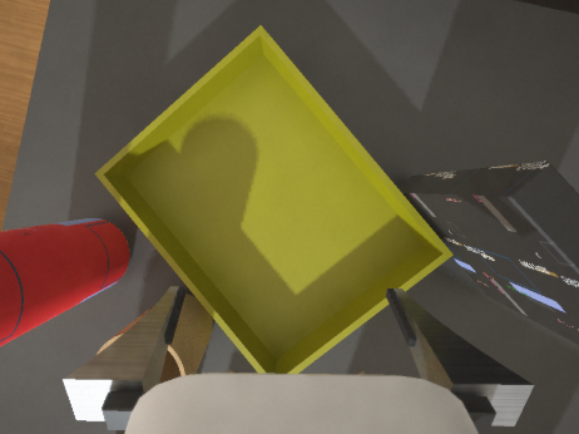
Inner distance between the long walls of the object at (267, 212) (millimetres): 131
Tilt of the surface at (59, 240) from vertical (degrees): 0
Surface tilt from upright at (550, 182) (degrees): 90
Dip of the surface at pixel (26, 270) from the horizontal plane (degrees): 90
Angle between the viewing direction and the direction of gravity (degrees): 4
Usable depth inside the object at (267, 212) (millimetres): 32
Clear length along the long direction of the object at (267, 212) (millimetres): 172
